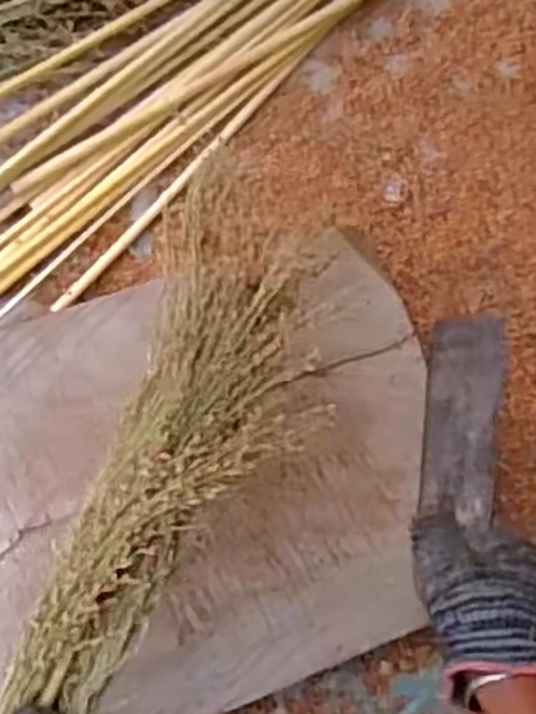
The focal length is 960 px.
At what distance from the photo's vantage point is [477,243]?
0.767m

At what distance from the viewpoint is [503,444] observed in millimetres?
744

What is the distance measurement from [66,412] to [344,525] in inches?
8.43

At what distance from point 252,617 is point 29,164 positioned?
369mm

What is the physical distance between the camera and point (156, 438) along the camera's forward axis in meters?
0.533

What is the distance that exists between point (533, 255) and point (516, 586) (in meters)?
0.315

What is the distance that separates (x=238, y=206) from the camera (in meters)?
0.750

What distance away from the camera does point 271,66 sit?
2.490 ft

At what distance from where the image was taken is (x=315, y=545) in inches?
27.09

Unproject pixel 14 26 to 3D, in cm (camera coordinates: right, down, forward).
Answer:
(-18.8, -24.5, 70.4)

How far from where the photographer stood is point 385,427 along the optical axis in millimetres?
709

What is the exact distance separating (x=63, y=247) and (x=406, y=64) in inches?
12.57

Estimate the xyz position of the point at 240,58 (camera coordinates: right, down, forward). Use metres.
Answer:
(-0.022, -0.235, 0.748)

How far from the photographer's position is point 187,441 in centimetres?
53.5

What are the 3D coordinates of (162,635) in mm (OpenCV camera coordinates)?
(-73, 192, 661)

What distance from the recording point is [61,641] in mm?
519

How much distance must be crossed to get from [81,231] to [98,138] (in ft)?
0.240
